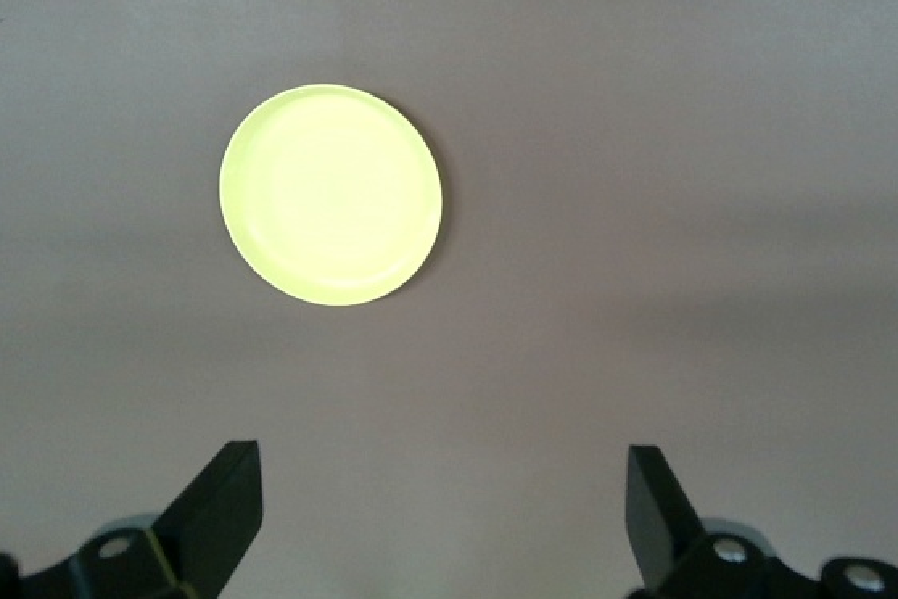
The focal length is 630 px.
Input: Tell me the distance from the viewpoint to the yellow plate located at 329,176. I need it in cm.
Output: 52.2
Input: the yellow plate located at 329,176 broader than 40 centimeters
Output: No
